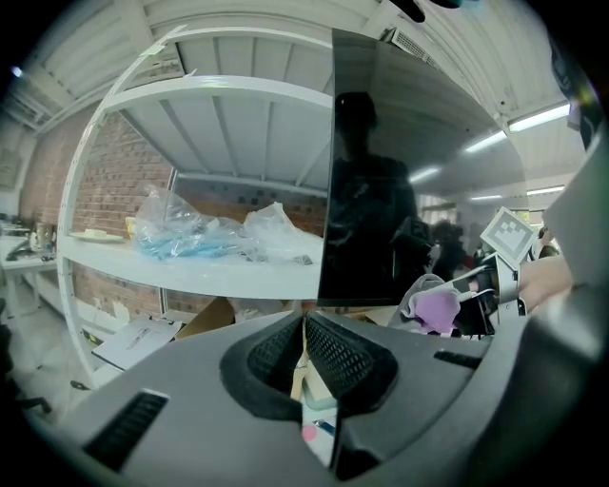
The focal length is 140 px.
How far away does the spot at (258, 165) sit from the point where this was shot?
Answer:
663 mm
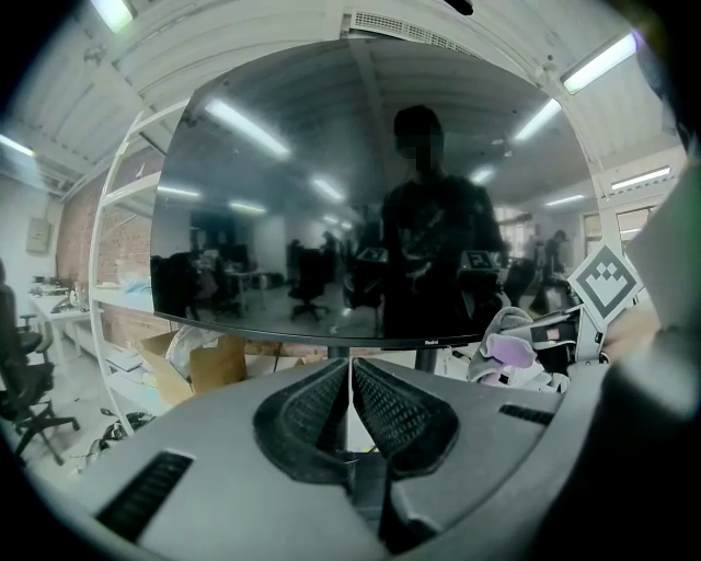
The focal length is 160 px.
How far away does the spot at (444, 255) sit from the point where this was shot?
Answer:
232 mm
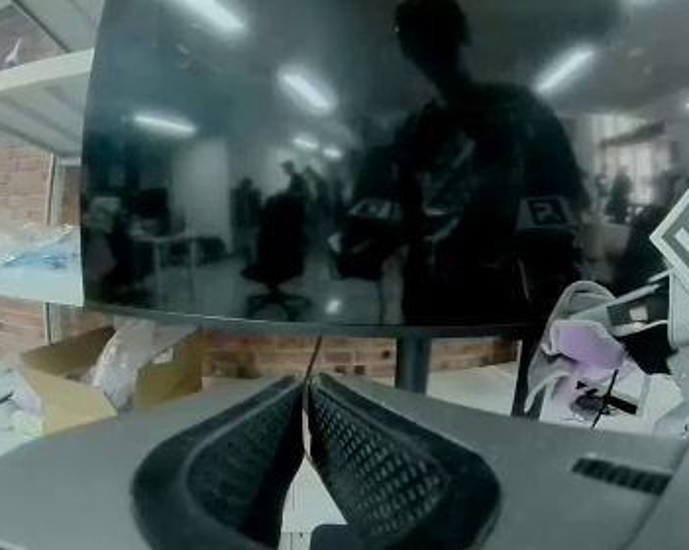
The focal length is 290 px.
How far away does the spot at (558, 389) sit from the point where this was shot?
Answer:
287 mm
